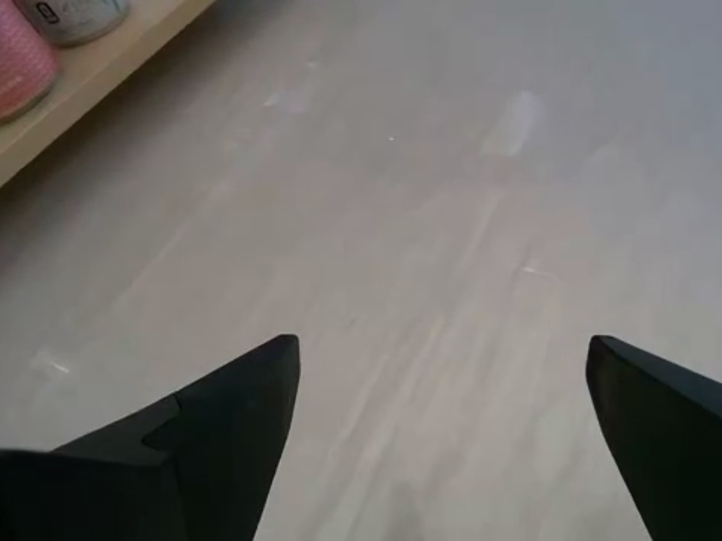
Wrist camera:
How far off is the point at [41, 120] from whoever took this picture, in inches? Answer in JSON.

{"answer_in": 10.2}

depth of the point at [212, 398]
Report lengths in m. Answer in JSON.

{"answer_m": 0.078}

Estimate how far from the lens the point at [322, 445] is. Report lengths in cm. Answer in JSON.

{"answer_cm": 16.6}

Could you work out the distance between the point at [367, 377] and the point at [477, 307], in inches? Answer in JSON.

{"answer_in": 1.9}

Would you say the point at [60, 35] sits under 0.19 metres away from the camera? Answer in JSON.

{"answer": false}

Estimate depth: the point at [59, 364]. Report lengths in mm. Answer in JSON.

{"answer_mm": 217}

